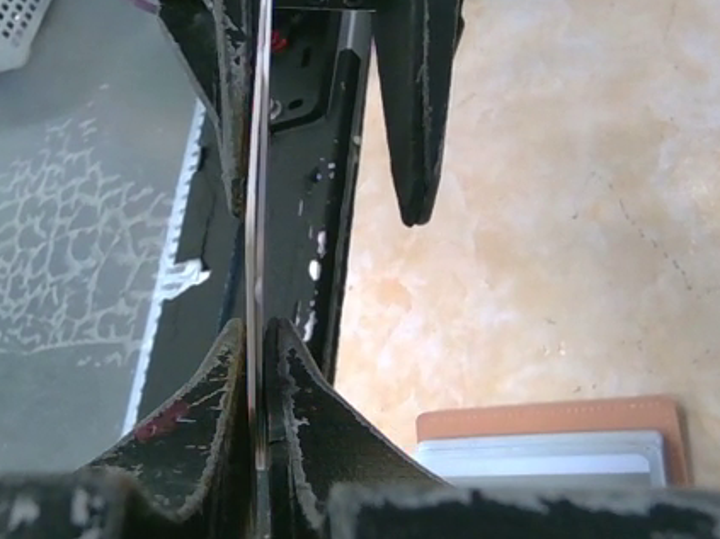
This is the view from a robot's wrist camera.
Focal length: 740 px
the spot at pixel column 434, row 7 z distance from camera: 132 mm
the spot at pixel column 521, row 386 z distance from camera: 317 mm
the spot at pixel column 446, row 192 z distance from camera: 373 mm
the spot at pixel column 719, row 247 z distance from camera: 295 mm
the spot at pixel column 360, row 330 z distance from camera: 371 mm
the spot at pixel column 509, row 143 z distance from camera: 364 mm
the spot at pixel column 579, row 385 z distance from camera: 304 mm
